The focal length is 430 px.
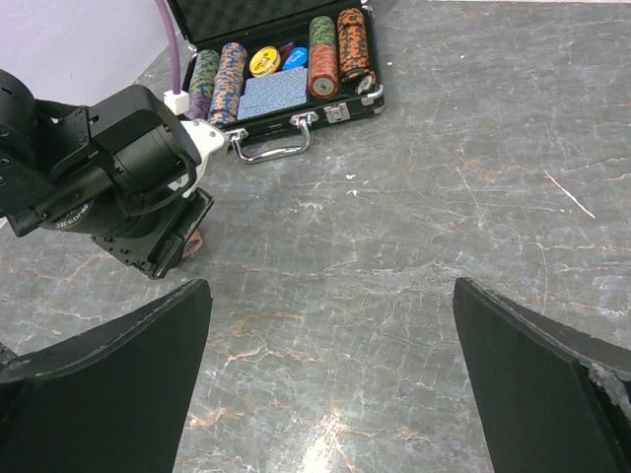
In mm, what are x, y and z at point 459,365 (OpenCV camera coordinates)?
(122, 109, 353)

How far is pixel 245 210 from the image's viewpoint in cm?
52.5

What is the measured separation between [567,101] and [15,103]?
20.11 inches

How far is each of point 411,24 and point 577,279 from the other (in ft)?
1.469

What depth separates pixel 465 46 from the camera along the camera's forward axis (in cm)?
56.0

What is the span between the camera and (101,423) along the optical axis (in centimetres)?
8.2

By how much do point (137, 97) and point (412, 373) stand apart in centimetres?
30.4

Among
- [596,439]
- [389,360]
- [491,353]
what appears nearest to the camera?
[596,439]

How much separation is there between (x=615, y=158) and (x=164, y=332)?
1.511ft

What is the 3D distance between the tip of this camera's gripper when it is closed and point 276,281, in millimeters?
311

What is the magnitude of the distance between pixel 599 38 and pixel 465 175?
0.837ft

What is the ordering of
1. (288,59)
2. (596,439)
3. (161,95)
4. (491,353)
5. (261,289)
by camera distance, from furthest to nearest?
(161,95), (288,59), (261,289), (491,353), (596,439)

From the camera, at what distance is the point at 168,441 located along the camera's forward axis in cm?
11.4

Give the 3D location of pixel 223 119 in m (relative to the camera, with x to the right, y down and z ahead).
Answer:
(-0.120, -0.153, 0.565)

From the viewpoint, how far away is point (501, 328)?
0.105 meters

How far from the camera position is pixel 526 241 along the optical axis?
0.391 metres

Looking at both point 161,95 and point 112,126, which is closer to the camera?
point 112,126

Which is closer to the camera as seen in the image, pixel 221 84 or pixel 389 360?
pixel 389 360

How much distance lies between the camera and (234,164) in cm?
57.6

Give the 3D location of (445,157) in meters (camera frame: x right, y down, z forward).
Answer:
(0.146, -0.089, 0.473)

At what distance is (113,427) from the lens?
0.286 feet

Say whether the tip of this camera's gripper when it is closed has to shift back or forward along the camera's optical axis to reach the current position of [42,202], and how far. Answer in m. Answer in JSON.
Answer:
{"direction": "forward", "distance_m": 0.146}

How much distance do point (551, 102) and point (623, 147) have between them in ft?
0.308

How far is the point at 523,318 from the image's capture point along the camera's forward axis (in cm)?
10.0

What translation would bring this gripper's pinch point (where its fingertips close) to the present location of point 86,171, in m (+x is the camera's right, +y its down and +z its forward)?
(-0.164, -0.062, 0.151)

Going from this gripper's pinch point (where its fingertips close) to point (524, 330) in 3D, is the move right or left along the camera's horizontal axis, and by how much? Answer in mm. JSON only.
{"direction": "right", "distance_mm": 41}

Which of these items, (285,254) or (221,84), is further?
(221,84)
